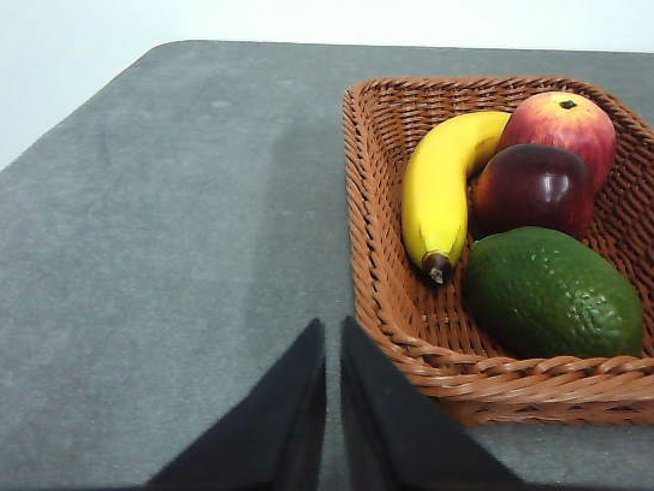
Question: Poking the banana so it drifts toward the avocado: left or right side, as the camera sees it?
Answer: left

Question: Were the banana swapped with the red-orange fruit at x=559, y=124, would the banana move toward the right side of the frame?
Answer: yes

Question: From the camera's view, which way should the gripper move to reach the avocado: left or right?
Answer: right

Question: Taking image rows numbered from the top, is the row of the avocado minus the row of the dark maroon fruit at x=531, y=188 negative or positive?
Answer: positive

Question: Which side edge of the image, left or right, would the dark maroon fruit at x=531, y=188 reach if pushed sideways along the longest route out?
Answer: left

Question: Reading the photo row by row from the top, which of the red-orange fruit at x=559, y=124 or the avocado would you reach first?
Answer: the red-orange fruit

